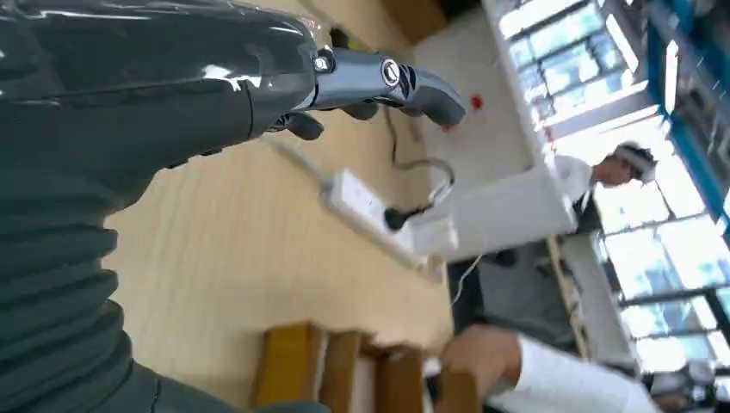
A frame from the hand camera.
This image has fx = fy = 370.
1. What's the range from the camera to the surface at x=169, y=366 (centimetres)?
24.1
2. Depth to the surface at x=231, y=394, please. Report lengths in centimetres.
27.3
